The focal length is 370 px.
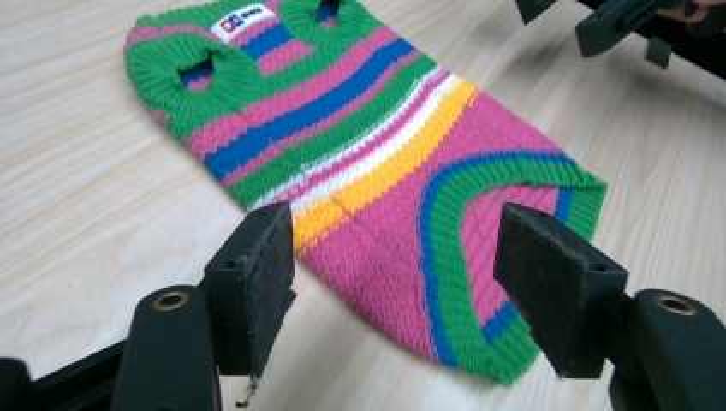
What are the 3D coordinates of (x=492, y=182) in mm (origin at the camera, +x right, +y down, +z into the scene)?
(71, -13, 205)

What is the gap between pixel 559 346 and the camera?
3.00 inches

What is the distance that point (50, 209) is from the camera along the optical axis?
5.96 inches

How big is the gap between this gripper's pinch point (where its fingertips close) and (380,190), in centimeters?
7.2

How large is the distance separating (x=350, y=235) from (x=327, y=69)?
4.41 inches

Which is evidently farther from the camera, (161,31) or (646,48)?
(646,48)

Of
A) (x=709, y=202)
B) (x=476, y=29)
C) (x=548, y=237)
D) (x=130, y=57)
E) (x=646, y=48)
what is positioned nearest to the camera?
(x=548, y=237)

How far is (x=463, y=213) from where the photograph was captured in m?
0.191

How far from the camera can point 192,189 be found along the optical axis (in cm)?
17.0

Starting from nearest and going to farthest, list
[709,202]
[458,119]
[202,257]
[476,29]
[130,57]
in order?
[202,257] → [130,57] → [458,119] → [709,202] → [476,29]

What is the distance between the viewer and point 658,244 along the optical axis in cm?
21.4

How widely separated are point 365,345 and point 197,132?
4.87 inches

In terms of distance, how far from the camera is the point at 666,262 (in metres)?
0.207

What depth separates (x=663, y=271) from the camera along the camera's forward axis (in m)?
0.204

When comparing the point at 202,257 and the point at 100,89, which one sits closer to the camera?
the point at 202,257

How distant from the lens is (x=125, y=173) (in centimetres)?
16.7

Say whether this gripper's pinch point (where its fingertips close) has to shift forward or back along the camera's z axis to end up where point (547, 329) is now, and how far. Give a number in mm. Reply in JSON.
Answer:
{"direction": "back", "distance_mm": 33}

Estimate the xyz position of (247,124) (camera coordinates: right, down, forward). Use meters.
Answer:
(-0.058, -0.041, 0.186)

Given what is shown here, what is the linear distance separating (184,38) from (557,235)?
212mm

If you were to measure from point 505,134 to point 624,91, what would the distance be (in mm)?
148

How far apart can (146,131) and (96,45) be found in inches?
2.76

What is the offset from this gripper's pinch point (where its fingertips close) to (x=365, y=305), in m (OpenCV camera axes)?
(-0.009, 0.034, 0.039)

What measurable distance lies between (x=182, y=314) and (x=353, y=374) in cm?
9.7

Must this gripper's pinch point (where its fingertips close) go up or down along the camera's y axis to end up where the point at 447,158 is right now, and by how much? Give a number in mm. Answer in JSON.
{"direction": "up", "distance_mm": 34}

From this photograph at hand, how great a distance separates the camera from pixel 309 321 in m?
0.150

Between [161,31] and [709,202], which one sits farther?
[709,202]

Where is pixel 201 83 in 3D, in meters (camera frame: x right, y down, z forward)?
(-0.086, -0.065, 0.197)
